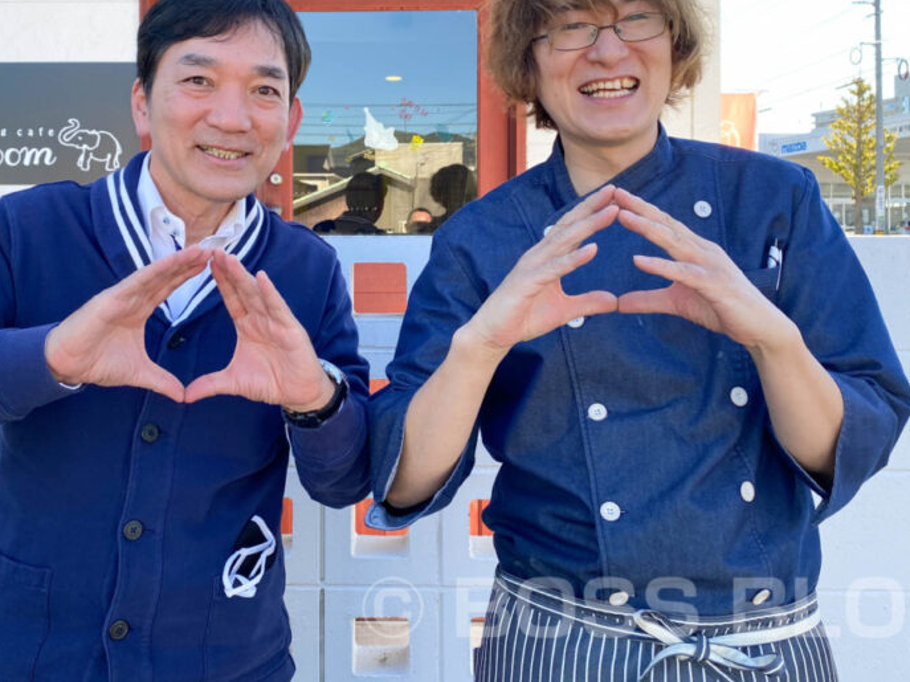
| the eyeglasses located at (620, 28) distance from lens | 51.6in. |
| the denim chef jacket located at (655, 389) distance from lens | 49.1in. |
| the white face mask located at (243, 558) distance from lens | 52.3in. |
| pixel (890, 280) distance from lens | 68.4in. |
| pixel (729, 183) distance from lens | 51.2in. |
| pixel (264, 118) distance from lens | 53.6in. |
